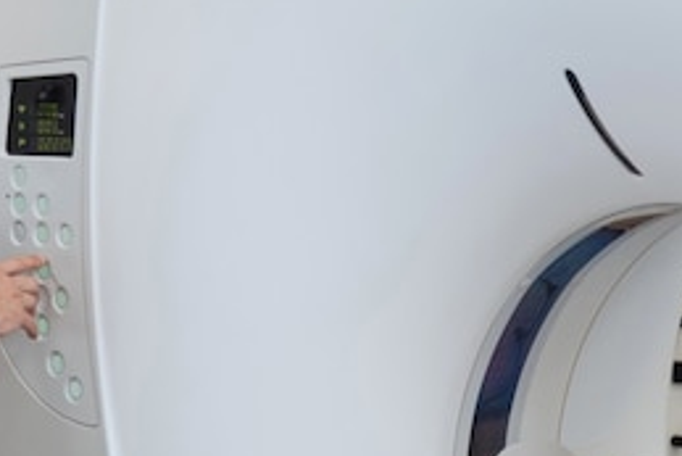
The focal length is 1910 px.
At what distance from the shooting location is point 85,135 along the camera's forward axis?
6.21ft

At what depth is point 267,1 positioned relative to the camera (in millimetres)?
1758

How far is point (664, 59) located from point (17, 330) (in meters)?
0.78

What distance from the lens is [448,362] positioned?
1833 mm

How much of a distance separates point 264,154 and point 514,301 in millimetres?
291

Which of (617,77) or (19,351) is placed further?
(19,351)

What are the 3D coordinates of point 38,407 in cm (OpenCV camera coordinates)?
(-32, 19, 199)

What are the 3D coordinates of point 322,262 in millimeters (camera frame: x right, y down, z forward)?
(-17, 32, 1780)

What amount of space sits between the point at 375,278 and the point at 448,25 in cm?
25

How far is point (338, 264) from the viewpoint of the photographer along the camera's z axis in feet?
5.84

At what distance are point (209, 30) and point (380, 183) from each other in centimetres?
22

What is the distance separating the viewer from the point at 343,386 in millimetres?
1789

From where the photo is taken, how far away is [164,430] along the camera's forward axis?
6.02 ft

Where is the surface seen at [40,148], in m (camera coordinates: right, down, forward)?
(-0.31, -0.08, 1.98)

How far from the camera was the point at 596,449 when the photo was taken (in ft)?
6.98

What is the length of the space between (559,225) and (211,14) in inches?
14.9

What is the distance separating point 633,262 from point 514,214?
29cm

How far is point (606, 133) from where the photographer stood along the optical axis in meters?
1.69

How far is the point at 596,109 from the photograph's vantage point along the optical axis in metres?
1.68
